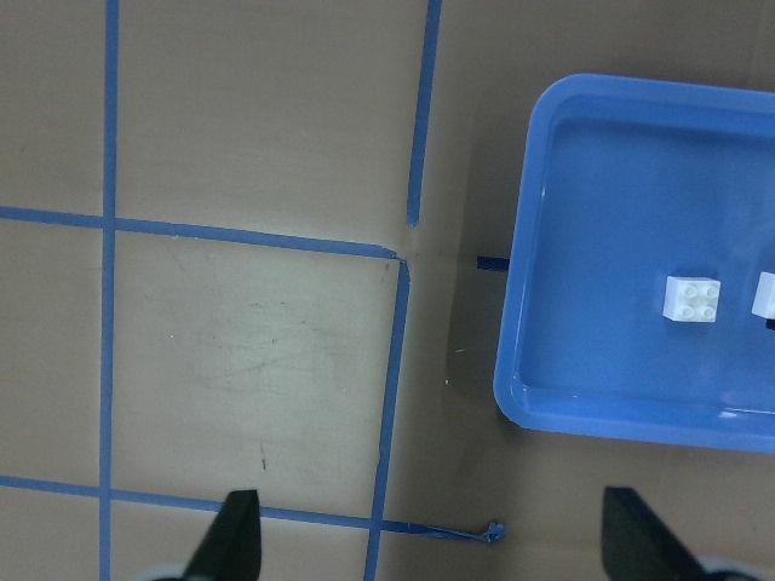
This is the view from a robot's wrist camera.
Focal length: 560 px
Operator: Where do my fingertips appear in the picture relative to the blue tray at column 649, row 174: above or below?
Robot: below
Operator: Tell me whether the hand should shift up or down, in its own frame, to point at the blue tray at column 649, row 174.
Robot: up
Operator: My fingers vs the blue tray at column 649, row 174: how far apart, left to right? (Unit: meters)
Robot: right by 0.187 meters
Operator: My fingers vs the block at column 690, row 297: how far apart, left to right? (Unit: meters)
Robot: right by 0.216 meters
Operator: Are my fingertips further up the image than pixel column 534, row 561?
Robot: yes
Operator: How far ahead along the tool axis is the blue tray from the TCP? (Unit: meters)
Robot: about 0.283 meters
